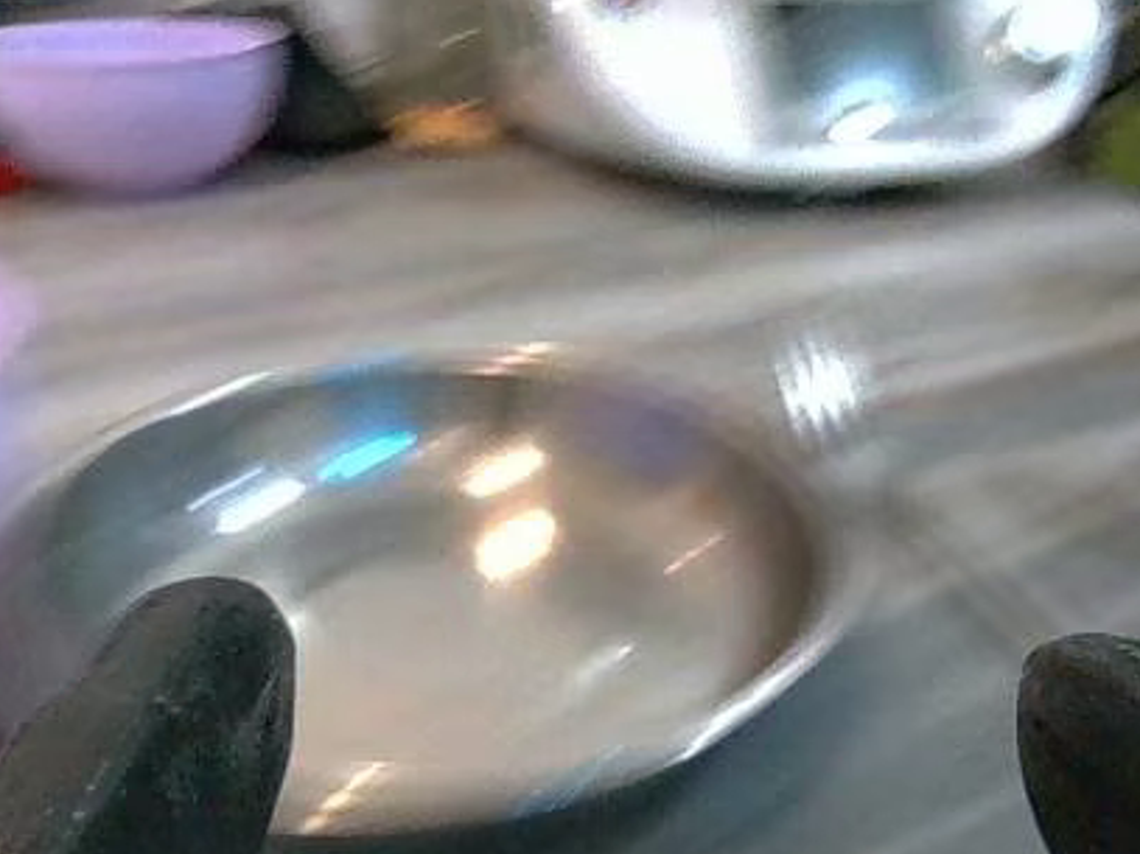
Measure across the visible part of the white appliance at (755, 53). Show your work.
Actual size ≈ 30.6 cm
Edges: (497, 53), (1107, 53)
Size in the image = 1107 - 497 = 610 px
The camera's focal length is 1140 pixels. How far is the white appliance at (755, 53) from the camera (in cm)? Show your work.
Distance = focal length · actual size / size in the image = 1140 · 30.6 / 610 = 57.2 cm
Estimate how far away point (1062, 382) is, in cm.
37.8
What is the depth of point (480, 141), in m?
0.65
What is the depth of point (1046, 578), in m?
0.27
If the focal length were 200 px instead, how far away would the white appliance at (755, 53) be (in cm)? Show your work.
Distance = focal length · actual size / size in the image = 200 · 30.6 / 610 = 10.0 cm
